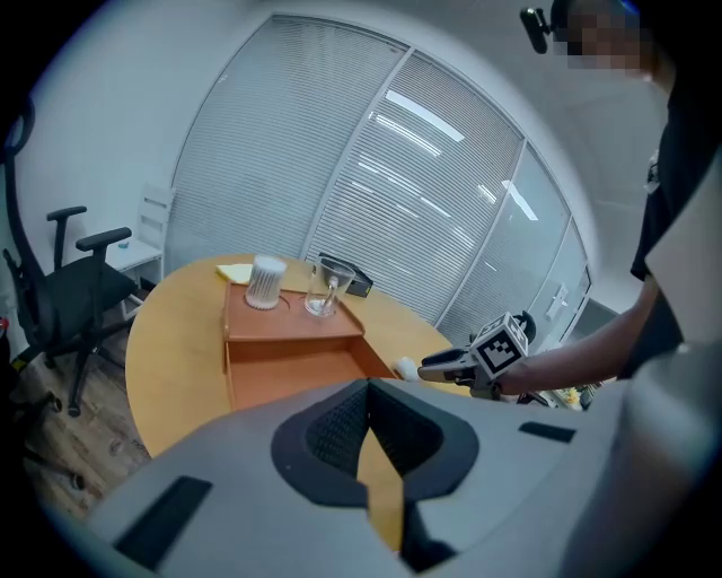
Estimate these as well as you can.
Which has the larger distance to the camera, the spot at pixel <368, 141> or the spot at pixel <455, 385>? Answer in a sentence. The spot at pixel <368, 141> is more distant.
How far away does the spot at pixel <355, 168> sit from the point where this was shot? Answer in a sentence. That's 830 mm.
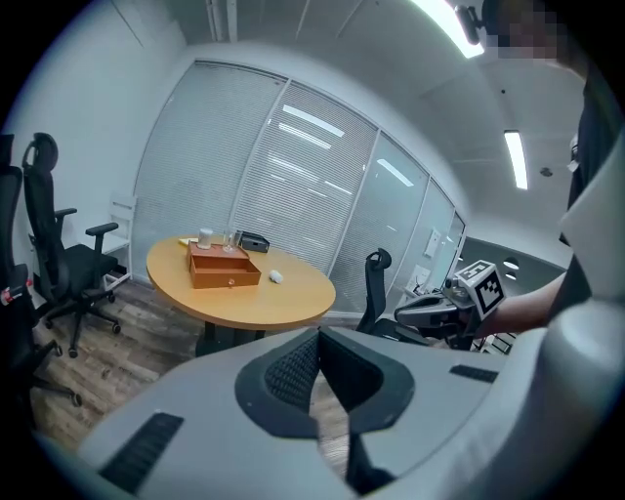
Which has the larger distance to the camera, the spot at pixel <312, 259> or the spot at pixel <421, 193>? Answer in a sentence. The spot at pixel <421, 193> is more distant.
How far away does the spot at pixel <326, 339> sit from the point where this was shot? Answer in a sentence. That's 88 mm.
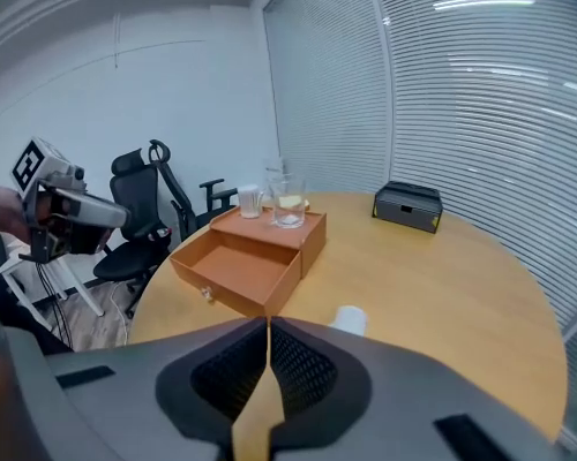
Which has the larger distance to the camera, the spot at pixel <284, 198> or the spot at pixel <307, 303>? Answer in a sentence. The spot at pixel <284, 198> is more distant.
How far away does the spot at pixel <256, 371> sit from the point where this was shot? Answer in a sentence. That's 84 mm.
